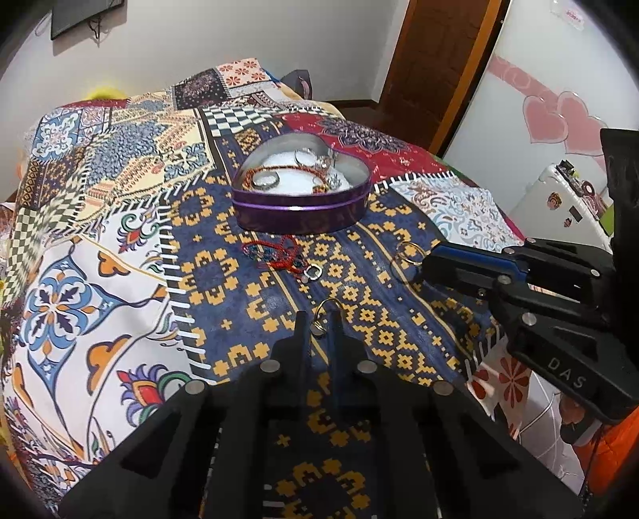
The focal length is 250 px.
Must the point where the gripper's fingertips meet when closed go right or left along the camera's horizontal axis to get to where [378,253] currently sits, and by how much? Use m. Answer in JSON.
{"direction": "right", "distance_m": 0.040}

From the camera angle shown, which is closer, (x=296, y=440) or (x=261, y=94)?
(x=296, y=440)

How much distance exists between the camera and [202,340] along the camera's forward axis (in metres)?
0.121

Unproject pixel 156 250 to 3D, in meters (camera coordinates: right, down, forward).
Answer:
(-0.120, -0.005, 0.152)

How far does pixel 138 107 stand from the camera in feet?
1.349

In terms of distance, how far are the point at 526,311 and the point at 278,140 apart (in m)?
0.216

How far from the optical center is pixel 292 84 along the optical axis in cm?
113.6

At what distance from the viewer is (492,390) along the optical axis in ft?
0.355

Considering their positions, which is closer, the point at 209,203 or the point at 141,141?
the point at 209,203

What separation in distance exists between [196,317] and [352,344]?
9.3 cm

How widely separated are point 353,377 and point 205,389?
0.161 ft

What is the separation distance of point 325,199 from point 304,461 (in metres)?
0.148

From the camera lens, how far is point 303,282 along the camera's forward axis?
0.151 m

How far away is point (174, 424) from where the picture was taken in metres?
0.048

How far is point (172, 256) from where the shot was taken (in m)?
0.151

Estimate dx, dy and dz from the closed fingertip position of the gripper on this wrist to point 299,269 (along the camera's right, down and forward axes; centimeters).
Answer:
(-1.3, -2.7, 2.7)

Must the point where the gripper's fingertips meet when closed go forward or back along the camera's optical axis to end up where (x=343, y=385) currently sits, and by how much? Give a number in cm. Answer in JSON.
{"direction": "back", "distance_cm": 5.8}

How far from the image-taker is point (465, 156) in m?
0.941

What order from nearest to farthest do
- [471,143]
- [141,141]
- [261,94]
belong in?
[141,141], [261,94], [471,143]

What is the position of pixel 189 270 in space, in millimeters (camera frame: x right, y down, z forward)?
(-87, 9, 146)

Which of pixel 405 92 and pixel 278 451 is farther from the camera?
pixel 405 92

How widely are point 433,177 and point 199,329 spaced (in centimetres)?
26.1

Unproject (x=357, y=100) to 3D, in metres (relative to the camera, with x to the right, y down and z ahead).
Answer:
(0.320, -1.365, 1.793)

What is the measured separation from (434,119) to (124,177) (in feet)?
6.171

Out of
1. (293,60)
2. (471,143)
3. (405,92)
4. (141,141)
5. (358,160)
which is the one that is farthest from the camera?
(405,92)

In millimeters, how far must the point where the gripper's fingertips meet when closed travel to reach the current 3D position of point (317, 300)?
17

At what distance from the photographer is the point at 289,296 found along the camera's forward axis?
0.144 meters
